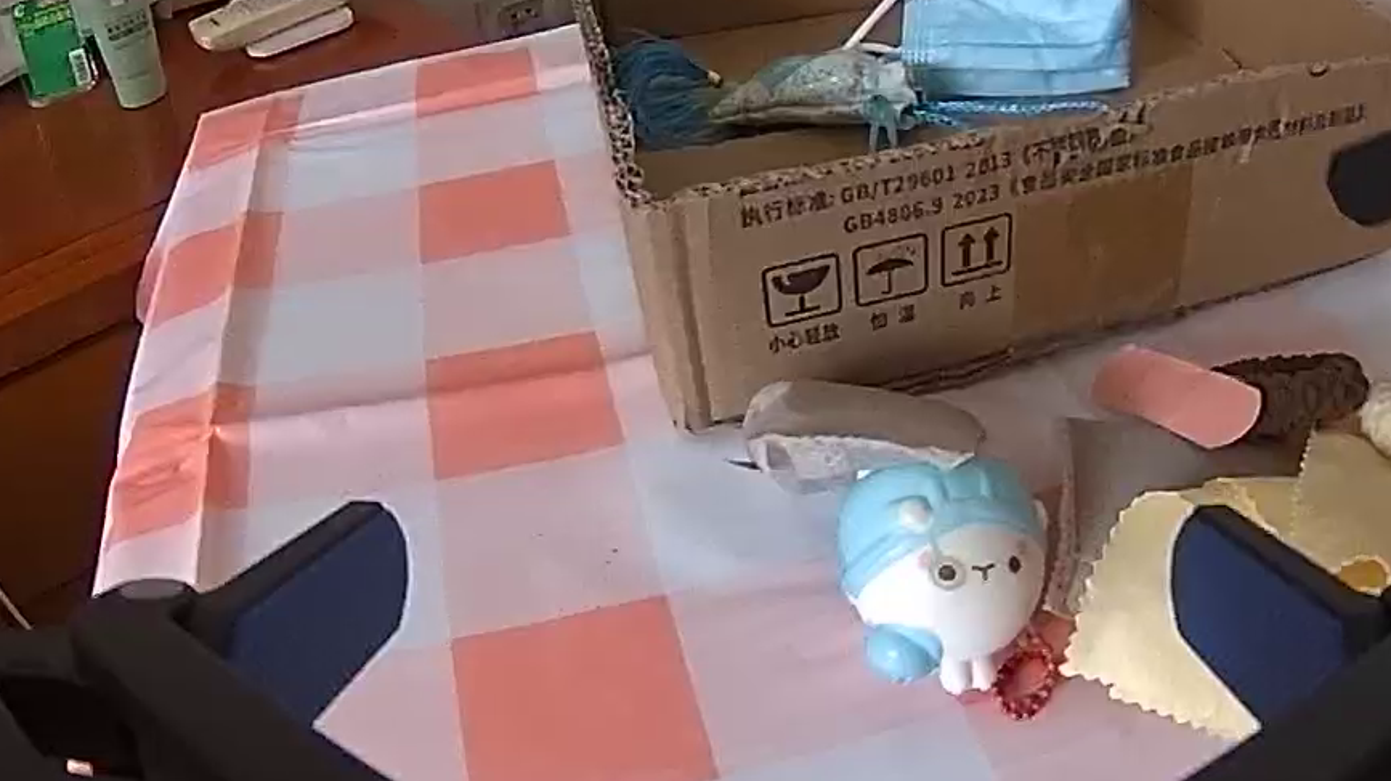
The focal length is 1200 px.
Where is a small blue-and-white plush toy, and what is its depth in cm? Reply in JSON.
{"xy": [940, 547], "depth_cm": 24.3}
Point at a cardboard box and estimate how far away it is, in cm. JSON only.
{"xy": [780, 250], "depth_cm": 30.2}
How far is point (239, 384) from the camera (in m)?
0.352
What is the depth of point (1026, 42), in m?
0.441
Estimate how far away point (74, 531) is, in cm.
59.2
